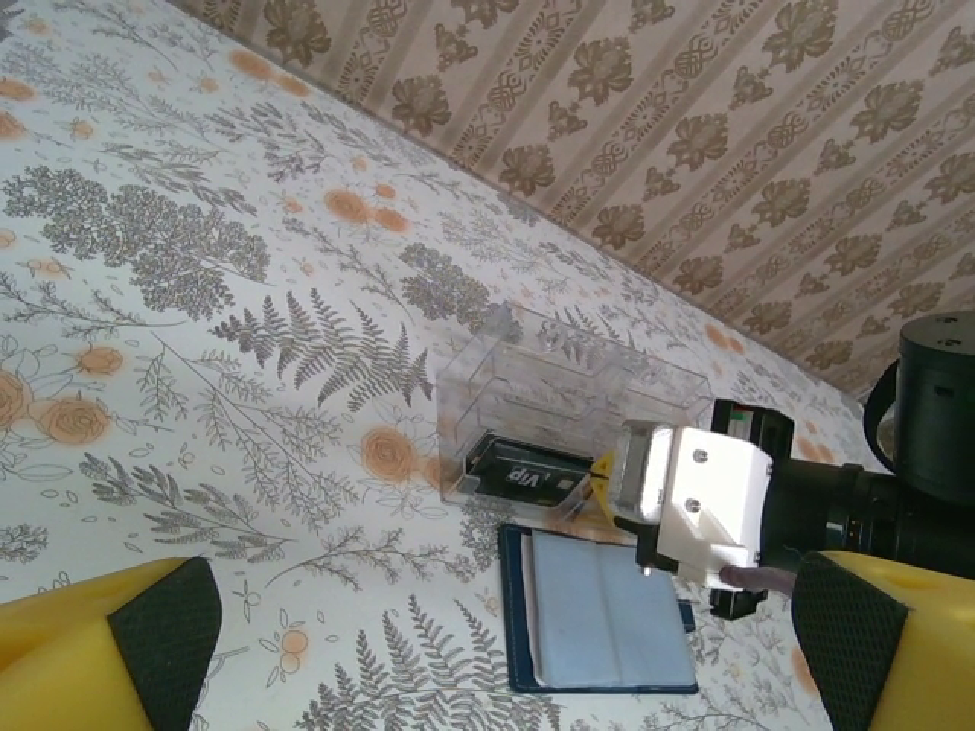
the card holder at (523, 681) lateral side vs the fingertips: right
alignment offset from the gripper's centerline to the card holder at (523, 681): right: 1 in, down: 10 in
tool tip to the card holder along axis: 6 in
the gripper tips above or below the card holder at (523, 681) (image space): above
